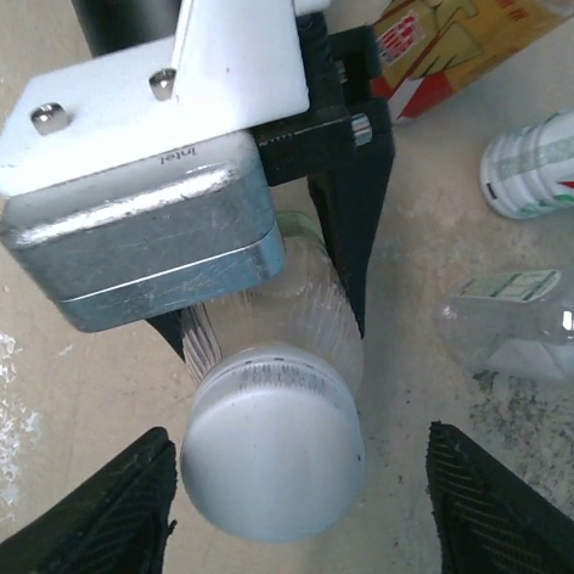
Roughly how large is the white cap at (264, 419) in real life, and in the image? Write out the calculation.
Physical span ≈ 4.0 cm
Opposite edges: (251, 349), (288, 540)
Apparent span = sqrt((288 - 251)^2 + (540 - 349)^2) = 195 px
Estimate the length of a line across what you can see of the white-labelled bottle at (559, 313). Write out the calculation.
Physical span ≈ 6.2 cm
Opposite edges: (559, 270), (559, 380)
Apparent span = 380 - 270 = 110 px
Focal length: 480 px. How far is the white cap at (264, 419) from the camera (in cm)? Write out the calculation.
Distance from the camera = focal length * physical span / apparent span = 480 * 4.0 / 195 = 9.8 cm
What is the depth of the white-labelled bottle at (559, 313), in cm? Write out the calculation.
Distance from the camera = focal length * physical span / apparent span = 480 * 6.2 / 110 = 27.1 cm
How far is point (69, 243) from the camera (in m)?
0.075
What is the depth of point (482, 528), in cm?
7.0
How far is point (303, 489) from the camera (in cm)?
9.5
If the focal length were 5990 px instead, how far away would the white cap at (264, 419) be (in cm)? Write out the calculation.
Distance from the camera = focal length * physical span / apparent span = 5990 * 4.0 / 195 = 122.9 cm
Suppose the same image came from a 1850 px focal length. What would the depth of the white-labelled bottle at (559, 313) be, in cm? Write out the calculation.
Distance from the camera = focal length * physical span / apparent span = 1850 * 6.2 / 110 = 104.3 cm
